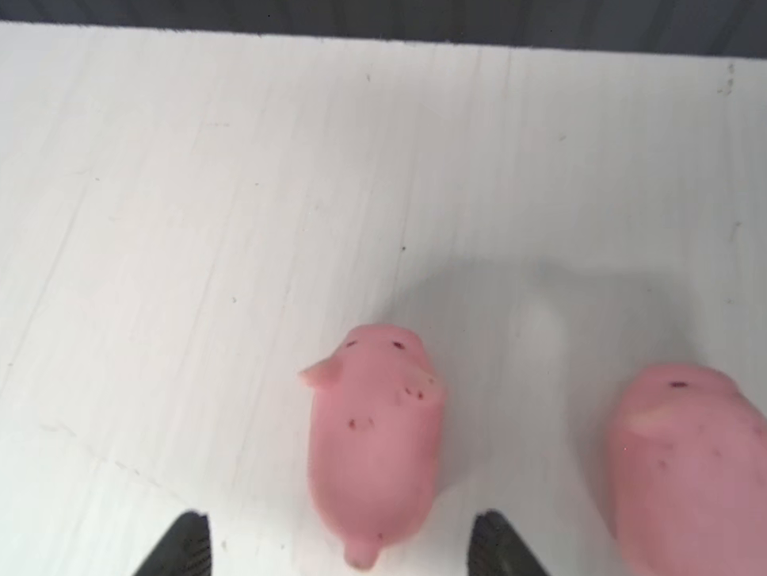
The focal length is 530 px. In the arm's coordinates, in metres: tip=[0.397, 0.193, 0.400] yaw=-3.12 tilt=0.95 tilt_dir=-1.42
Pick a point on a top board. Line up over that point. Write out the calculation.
Top board: at (20, 266)
Spot straight below the gripper: (348, 538)
Offset right in the image ~ -0.112 m
Offset up in the image ~ 0.074 m
Image right, in the arm's axes = (cos(yaw), sin(yaw)) = (cos(-3.12), sin(-3.12)) = (-1.000, -0.022)
Image up, in the arm's axes = (-sin(yaw), cos(yaw)) = (0.022, -1.000)
Move = offset right * image right + offset up * image up = -0.112 * (-1.000, -0.022) + 0.074 * (0.022, -1.000) = (0.114, -0.072) m
Goal = tip + move = (0.397, 0.193) + (0.114, -0.072) = (0.511, 0.121) m
Distance to move = sqrt(0.114**2 + (-0.072)**2) = 0.135 m
Lined up to begin with (within 0.02 m)? 0.135 >= 0.02, so no
